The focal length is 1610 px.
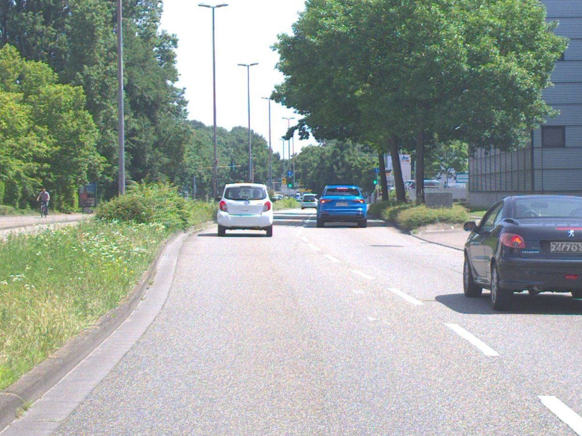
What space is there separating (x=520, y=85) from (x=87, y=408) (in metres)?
53.8

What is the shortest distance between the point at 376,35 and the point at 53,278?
151ft

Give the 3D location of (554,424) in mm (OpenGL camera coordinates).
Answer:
(1685, -1313, -10248)

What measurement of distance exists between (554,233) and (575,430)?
8.00 metres

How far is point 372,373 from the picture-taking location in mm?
13097

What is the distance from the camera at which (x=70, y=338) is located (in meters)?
13.1

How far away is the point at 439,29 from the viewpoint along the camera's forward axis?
64735 mm

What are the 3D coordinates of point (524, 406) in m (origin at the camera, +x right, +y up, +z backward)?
(1.62, -1.30, -11.16)

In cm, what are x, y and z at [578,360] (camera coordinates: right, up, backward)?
(253, -124, -1410)

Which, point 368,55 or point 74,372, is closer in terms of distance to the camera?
point 74,372

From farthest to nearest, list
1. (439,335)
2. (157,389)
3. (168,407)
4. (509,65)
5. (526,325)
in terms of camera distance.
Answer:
(509,65) → (526,325) → (439,335) → (157,389) → (168,407)

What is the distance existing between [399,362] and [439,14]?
161ft

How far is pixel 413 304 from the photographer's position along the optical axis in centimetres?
2068

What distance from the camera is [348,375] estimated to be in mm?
12938

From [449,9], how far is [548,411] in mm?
51939

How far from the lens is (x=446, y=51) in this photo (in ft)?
203

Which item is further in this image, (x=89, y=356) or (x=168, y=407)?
(x=89, y=356)

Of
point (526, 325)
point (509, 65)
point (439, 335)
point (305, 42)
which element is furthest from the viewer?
point (305, 42)

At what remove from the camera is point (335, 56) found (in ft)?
212

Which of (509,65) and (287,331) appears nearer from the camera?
(287,331)

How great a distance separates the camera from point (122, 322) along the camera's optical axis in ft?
53.6

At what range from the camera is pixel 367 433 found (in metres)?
9.84

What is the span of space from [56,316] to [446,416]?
16.6 feet
